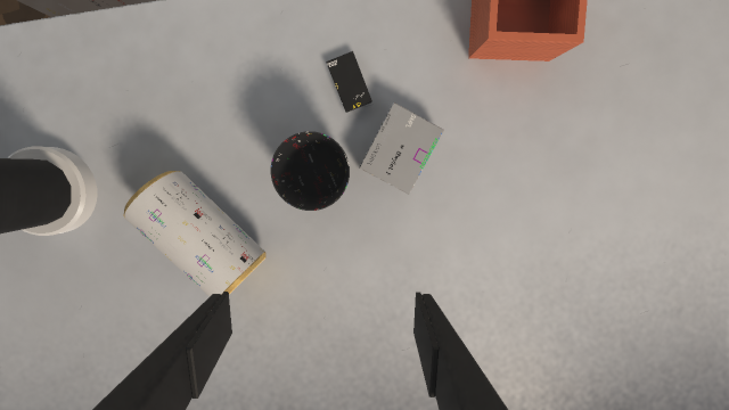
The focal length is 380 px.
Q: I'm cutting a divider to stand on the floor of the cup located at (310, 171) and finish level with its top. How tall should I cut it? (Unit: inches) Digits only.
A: 2.7
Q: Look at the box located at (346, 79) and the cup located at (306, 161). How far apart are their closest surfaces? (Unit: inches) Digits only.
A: 1.4
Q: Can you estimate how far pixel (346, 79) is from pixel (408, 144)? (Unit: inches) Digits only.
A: 3.6
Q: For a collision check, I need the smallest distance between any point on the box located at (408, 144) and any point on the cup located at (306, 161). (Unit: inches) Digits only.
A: 0.4
